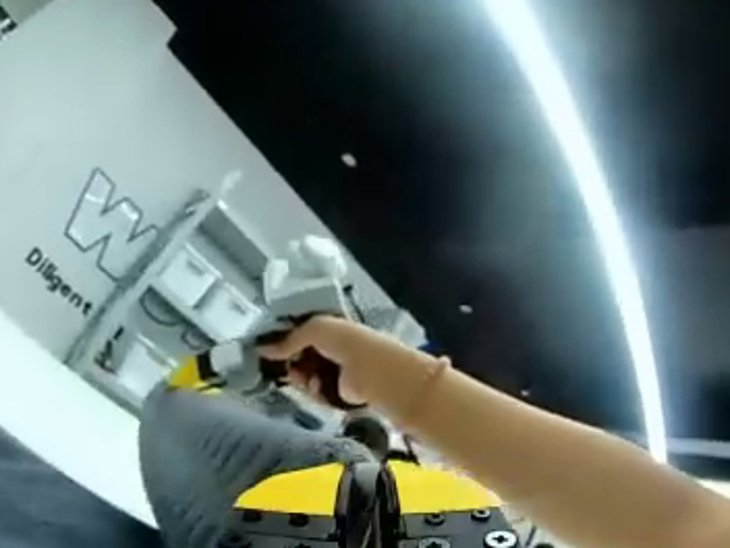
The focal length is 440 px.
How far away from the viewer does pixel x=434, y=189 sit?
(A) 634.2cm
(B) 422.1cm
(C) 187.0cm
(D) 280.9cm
(D) 280.9cm
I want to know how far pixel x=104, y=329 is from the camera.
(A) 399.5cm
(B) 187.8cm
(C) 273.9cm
(B) 187.8cm
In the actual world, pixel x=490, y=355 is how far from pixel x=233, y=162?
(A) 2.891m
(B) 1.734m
(A) 2.891m
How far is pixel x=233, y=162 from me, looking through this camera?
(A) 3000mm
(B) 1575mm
(A) 3000mm
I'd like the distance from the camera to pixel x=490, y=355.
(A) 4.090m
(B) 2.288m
(A) 4.090m
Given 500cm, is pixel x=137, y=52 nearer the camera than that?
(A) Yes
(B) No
(A) Yes
